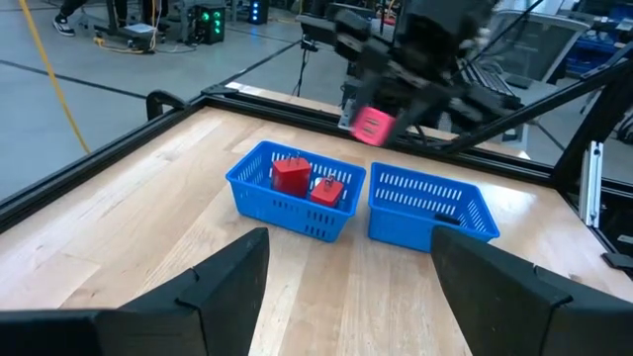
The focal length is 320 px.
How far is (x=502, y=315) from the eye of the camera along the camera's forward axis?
0.07m

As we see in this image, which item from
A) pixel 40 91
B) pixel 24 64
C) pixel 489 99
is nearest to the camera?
pixel 489 99

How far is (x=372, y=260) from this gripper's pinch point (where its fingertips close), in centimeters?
27.6

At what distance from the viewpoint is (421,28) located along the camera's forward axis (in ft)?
0.96

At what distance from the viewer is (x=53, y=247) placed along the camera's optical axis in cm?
31.3

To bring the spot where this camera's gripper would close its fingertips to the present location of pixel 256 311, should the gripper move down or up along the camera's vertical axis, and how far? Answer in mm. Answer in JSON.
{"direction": "down", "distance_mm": 19}

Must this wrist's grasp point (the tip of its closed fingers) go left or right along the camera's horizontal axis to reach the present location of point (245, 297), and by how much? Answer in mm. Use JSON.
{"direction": "left", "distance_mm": 29}

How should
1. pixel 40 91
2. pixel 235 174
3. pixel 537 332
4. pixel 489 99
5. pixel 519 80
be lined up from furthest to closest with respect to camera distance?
pixel 40 91
pixel 519 80
pixel 235 174
pixel 489 99
pixel 537 332

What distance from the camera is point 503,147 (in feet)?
2.38

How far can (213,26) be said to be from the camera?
443.5 cm

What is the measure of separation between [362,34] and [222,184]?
0.27 m

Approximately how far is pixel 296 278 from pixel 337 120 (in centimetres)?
41.8

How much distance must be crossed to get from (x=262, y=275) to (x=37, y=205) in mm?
387

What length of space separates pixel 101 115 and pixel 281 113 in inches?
89.50

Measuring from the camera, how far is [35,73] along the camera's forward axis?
274.0 cm

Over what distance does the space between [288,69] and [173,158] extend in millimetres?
3801

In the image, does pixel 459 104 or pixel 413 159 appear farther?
pixel 413 159

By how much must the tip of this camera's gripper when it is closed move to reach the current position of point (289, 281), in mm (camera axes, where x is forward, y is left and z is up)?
(218, 41, -83)

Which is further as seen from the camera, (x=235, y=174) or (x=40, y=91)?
(x=40, y=91)

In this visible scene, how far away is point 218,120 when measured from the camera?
2.019ft

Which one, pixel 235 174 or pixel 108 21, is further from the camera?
pixel 108 21

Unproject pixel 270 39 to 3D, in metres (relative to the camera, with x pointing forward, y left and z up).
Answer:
(5.160, 0.788, 2.299)

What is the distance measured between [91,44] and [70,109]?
1820 millimetres

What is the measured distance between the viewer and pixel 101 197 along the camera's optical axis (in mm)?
383

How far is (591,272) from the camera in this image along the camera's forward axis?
41.8cm

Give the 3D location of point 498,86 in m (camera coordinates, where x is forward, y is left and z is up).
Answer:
(0.813, -0.460, 0.242)

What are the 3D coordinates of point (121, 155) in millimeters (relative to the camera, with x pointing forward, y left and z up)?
(457, 284, 37)
